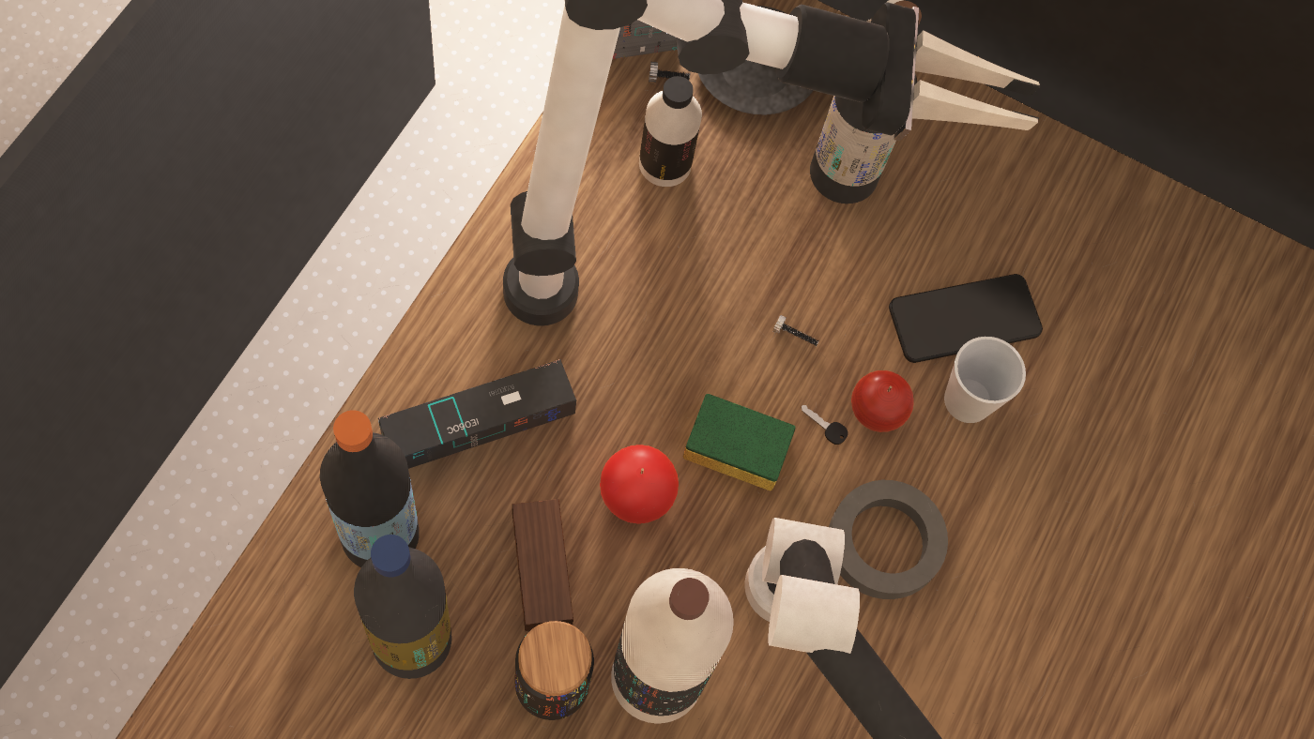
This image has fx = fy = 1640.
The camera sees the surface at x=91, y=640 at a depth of 2.18 meters.
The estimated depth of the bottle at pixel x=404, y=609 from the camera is 1.35 meters.
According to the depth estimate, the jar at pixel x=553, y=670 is 1.44 meters from the camera.
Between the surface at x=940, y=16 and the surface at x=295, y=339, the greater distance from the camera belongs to the surface at x=295, y=339.
